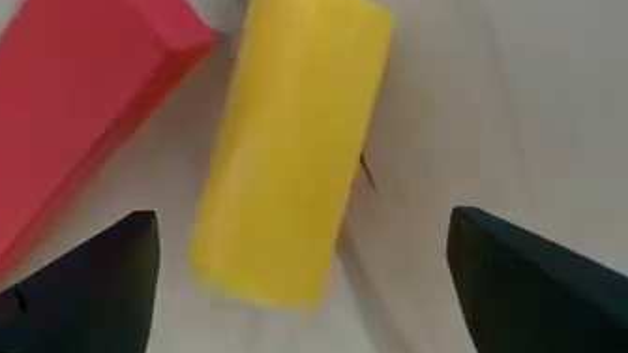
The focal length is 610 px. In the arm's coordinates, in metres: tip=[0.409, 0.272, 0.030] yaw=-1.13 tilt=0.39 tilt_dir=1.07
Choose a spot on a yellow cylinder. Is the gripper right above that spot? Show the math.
Yellow cylinder: at (291, 139)
Where the gripper would land: (305, 233)
Error right in the picture ≈ -0.002 m
Error up in the picture ≈ 0.017 m
Picture right, in the arm's axes = (cos(yaw), sin(yaw)) = (cos(-1.13), sin(-1.13)) = (0.427, -0.904)
Picture up, in the arm's axes = (-sin(yaw), cos(yaw)) = (0.904, 0.427)
Move = error right × picture right + error up × picture up = -0.002 × (0.427, -0.904) + 0.017 × (0.904, 0.427) = (0.015, 0.009) m
Target = tip + move = (0.409, 0.272) + (0.015, 0.009) = (0.424, 0.281) m
Distance to move = √(0.015² + 0.009²) = 0.017 m
Lined up (within 0.02 m)? 0.017 < 0.02, so yes
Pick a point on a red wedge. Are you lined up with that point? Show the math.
Red wedge: at (44, 108)
Where the gripper would land: (305, 233)
Error right in the picture ≈ -0.048 m
Error up in the picture ≈ 0.024 m
Picture right, in the arm's axes = (cos(yaw), sin(yaw)) = (cos(-1.13), sin(-1.13)) = (0.427, -0.904)
Picture up, in the arm's axes = (-sin(yaw), cos(yaw)) = (0.904, 0.427)
Move = error right × picture right + error up × picture up = -0.048 × (0.427, -0.904) + 0.024 × (0.904, 0.427) = (0.001, 0.054) m
Target = tip + move = (0.409, 0.272) + (0.001, 0.054) = (0.410, 0.326) m
Distance to move = √(0.001² + 0.054²) = 0.054 m
Lined up (within 0.02 m)? 0.054 ≥ 0.02, so no
